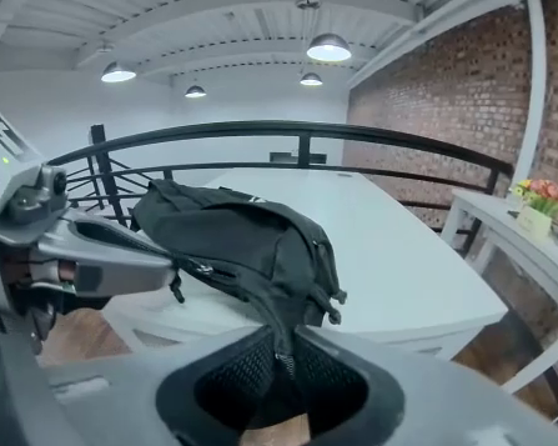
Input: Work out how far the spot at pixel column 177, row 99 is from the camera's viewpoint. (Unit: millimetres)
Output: Approximately 4897mm.
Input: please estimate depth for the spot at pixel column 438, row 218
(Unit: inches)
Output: Its depth is about 66.7in.
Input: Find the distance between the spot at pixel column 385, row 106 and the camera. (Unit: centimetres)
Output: Depth: 294.1cm.
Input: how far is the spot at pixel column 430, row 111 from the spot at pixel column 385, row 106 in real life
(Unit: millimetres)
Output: My estimate is 1451mm.
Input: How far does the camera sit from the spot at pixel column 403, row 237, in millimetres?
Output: The camera is 316mm from the spot at pixel column 403, row 237.
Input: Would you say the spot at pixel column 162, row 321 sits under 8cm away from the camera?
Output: no
